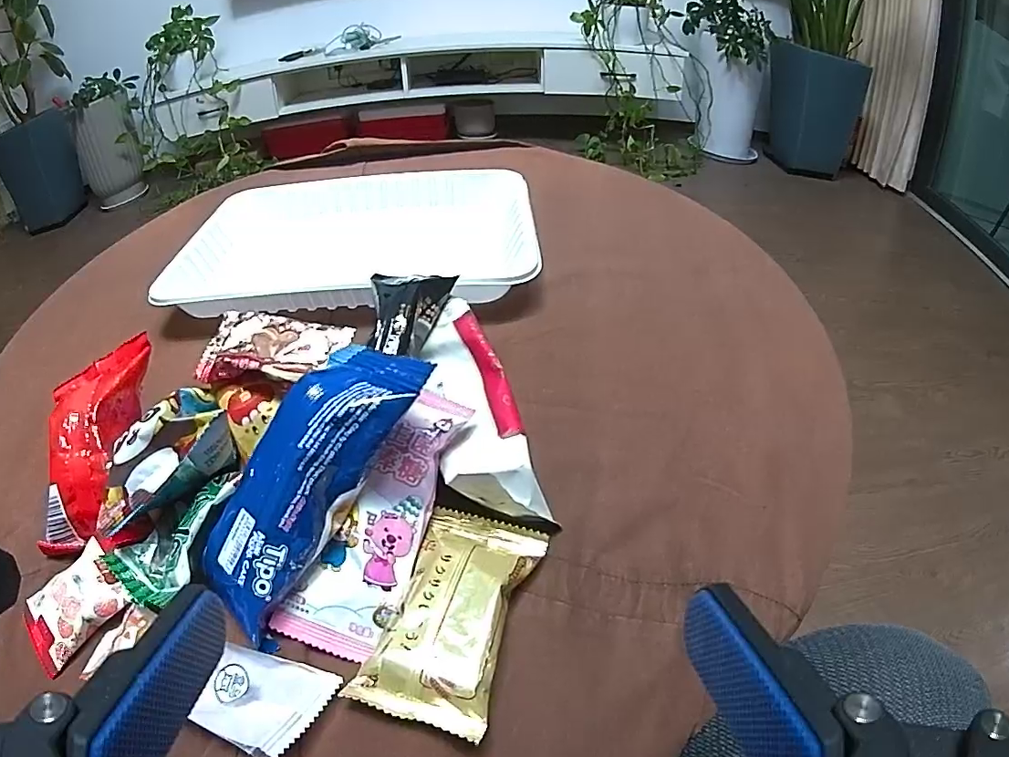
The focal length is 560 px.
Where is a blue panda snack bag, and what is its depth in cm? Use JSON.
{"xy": [338, 416], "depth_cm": 21.0}
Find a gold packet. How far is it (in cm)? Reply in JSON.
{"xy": [429, 671], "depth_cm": 18.8}
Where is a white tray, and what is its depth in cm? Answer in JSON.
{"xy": [292, 247], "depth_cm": 44.1}
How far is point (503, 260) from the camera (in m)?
0.39
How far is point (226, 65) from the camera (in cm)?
170.6
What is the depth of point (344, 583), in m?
0.21
